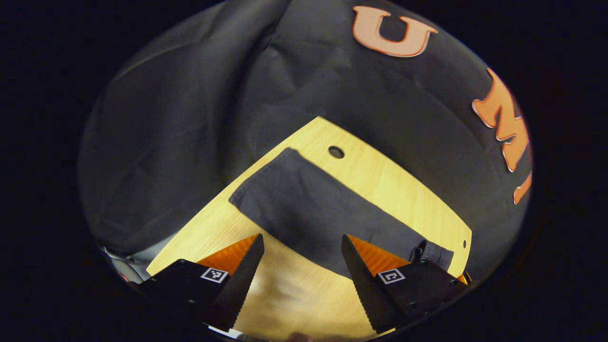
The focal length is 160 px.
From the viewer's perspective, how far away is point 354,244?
0.12 meters

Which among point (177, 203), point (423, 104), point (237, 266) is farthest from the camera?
point (177, 203)

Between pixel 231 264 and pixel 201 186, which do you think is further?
pixel 201 186

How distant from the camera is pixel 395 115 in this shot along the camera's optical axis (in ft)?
1.20

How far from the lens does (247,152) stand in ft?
1.74

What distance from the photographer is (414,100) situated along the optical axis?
296 millimetres

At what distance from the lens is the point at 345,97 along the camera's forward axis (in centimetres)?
40.4

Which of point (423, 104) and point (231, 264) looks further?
point (423, 104)

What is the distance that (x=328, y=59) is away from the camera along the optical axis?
12.32 inches

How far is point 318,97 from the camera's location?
0.43 meters

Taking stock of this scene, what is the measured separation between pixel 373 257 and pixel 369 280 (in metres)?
0.03

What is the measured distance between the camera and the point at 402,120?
367 mm

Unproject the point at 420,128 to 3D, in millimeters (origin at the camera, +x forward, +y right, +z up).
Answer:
(346, 358, 154)

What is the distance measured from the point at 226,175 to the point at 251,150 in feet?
0.53

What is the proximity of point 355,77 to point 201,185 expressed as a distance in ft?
2.14

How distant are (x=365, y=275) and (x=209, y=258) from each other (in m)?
0.11

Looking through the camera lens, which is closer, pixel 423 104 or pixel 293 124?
pixel 423 104

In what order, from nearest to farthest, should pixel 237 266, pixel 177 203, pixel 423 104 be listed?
pixel 237 266 < pixel 423 104 < pixel 177 203

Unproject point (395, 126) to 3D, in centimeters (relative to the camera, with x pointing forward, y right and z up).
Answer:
(39.3, 28.8, 16.6)

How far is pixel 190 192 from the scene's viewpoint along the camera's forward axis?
441 millimetres

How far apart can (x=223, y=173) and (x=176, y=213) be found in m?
0.29

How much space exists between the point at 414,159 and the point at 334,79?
1.310 feet

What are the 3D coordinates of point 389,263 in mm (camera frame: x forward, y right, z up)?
(78, 62, -74)
